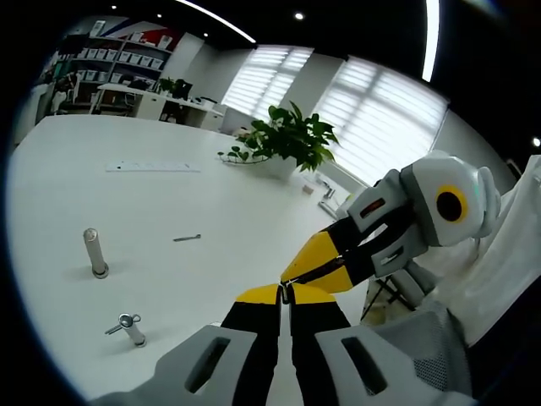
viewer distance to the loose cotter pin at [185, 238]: 10.4 in
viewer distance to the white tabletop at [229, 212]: 15.8 in
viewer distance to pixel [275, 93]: 109.7 in
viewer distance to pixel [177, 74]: 128.4 in
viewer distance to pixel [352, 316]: 11.4 in
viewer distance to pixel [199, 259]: 9.8 in
